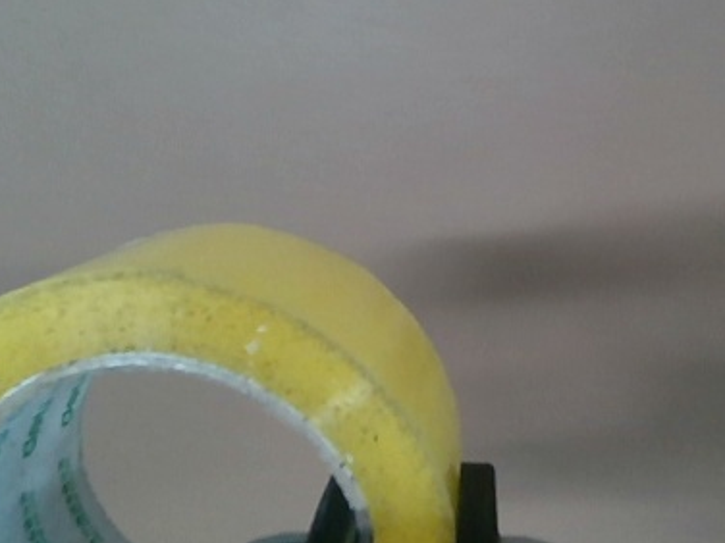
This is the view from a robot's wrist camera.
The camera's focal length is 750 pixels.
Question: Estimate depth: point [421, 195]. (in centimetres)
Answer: 32.6

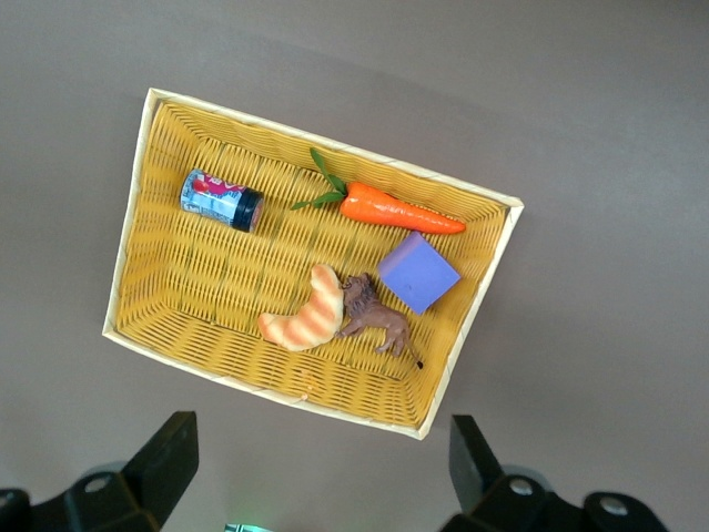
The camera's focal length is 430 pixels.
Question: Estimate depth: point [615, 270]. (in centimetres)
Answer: 50.1

